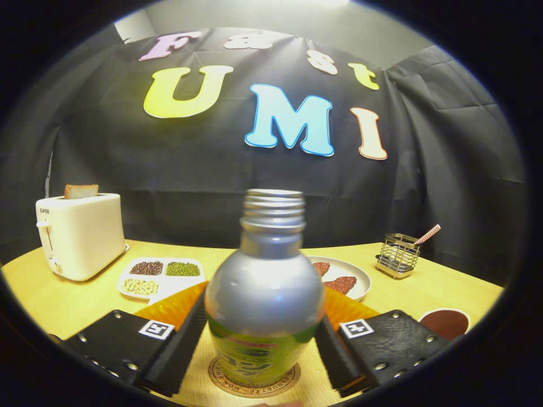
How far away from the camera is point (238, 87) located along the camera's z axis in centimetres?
52.4

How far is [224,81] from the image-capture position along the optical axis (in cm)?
50.8

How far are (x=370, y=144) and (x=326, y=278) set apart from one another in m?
0.70

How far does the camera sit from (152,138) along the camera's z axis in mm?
453

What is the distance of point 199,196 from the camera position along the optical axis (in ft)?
1.68

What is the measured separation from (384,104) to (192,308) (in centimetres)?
119.7

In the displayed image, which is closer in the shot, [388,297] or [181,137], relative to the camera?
[388,297]

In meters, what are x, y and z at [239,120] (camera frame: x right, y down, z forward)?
(-0.097, -0.304, 0.531)

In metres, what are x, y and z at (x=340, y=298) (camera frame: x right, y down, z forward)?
(0.049, 0.073, 0.105)

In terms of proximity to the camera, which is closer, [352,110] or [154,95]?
[154,95]

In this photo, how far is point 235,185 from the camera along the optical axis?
0.54 metres

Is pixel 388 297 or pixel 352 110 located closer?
pixel 388 297

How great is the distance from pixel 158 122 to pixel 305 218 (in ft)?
1.98

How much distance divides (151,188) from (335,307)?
559 millimetres

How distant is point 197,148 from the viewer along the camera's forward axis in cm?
50.0

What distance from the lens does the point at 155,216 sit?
0.48m

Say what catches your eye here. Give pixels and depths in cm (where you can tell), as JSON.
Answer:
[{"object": "white toaster", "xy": [80, 234]}, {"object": "wire utensil holder", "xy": [398, 255]}, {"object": "black cloth wall", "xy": [207, 169], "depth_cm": 51.4}, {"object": "light wooden table", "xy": [61, 299]}]

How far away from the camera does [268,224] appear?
0.276ft
